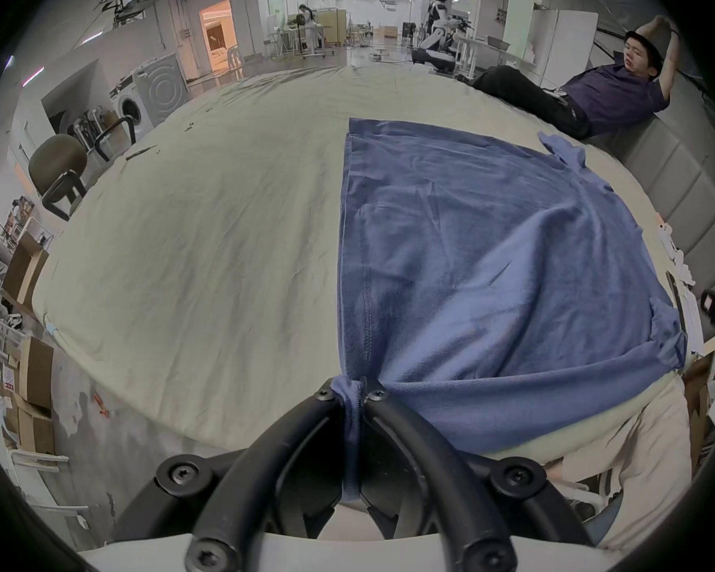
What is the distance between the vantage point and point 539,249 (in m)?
0.206

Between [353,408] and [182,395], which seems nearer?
[353,408]

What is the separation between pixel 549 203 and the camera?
10.05 inches

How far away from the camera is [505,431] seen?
0.386 ft

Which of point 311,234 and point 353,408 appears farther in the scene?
point 311,234

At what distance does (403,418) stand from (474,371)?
0.097 m

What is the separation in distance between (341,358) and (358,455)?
77mm

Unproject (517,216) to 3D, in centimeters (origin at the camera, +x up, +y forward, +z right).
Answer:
(8.4, 23.6, 19.9)

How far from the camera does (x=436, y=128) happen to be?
314mm

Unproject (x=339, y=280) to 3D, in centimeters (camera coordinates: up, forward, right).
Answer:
(0.5, 18.8, -1.5)

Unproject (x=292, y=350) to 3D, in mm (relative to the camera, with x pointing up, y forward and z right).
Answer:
(-47, 161, -47)

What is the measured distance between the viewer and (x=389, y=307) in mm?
176

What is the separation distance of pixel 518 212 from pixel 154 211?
0.500m

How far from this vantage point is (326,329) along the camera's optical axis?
0.556 ft

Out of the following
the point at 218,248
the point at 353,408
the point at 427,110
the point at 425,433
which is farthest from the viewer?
the point at 427,110

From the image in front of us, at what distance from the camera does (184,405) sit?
0.135 m

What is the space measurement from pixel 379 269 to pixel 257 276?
0.106 m

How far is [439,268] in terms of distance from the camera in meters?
0.196

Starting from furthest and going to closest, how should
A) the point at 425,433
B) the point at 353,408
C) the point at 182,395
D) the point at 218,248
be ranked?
the point at 218,248
the point at 182,395
the point at 353,408
the point at 425,433

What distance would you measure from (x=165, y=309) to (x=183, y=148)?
39.6 centimetres

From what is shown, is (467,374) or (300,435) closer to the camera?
(300,435)

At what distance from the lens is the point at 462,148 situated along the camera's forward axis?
0.303m
